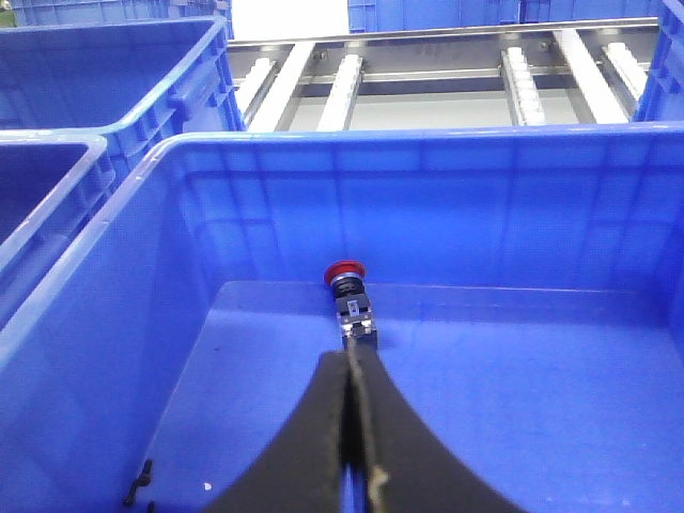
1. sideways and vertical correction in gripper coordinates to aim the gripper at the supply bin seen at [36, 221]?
left by 21.0cm, down by 4.2cm
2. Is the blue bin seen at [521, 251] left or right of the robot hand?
right
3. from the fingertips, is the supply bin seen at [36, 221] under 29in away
yes
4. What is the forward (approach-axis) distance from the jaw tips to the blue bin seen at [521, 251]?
about 33.0cm
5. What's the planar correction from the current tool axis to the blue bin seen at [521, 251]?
right by 15.2cm, down by 9.6cm
